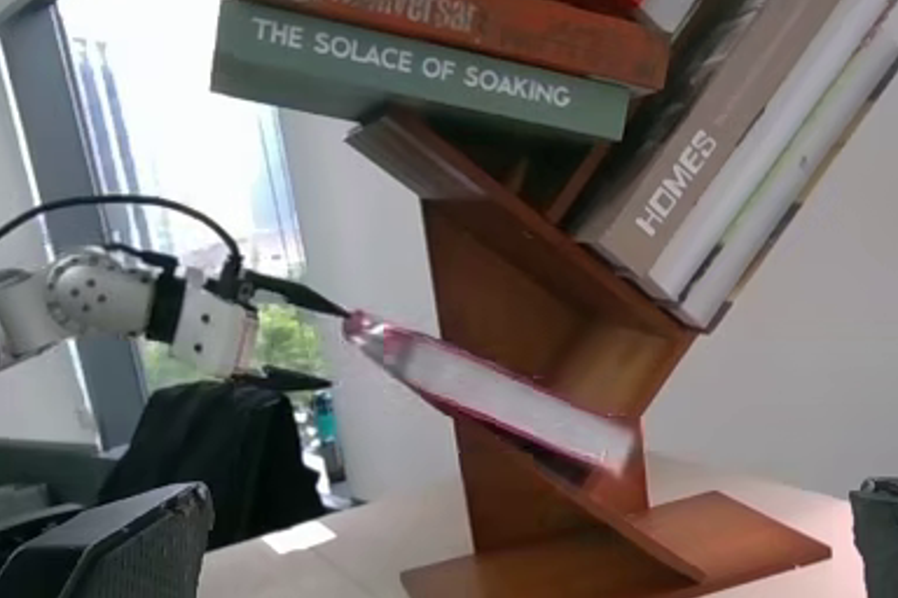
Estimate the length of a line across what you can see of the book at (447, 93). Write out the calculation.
Real span ≈ 21.1 cm
Endpoints: (215, 44), (620, 130)
Span in the image = √((620 - 215)² + (130 - 44)²) = 414 px
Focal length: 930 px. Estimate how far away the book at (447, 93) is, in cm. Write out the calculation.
Distance = focal length × real span / span in the image = 930 × 21.1 / 414 = 47.4 cm
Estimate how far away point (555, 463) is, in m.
0.574
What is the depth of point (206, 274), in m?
0.561
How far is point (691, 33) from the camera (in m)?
0.548
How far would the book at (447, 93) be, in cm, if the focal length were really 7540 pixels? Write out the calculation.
Distance = focal length × real span / span in the image = 7540 × 21.1 / 414 = 384.3 cm
